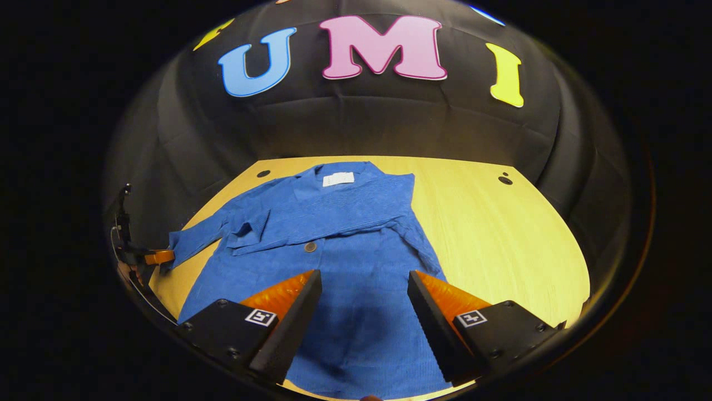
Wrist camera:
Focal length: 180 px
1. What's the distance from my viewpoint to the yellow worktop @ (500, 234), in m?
Maybe 0.285 metres.
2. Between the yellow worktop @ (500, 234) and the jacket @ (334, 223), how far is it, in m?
Roughly 0.349 metres.
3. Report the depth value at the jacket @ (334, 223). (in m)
Roughly 0.325 metres.
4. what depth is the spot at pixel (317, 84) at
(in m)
It's roughly 0.419 metres from the lens.
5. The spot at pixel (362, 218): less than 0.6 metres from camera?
Yep
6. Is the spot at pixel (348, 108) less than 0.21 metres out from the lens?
Nope
